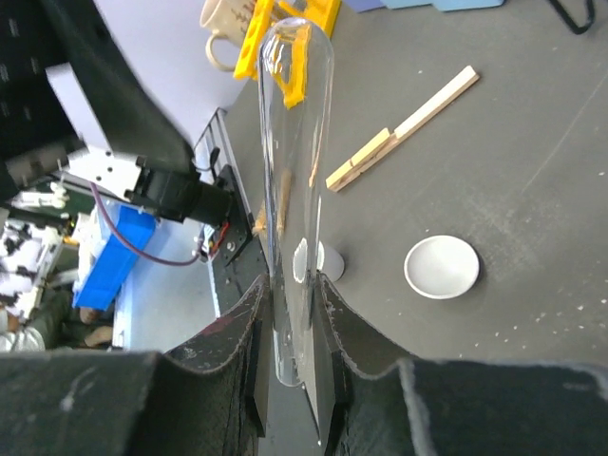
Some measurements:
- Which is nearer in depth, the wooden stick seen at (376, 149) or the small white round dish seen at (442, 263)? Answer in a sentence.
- The nearer to the camera, of the wooden stick seen at (376, 149) and the small white round dish seen at (442, 263), is the small white round dish.
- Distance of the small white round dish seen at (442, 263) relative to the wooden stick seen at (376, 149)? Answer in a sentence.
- The 3D distance between the wooden stick seen at (376, 149) and the small white round dish seen at (442, 263) comes to 13.8 cm.
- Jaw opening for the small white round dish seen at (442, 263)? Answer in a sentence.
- Width-wise, the small white round dish seen at (442, 263) comes in at 5.3 cm.
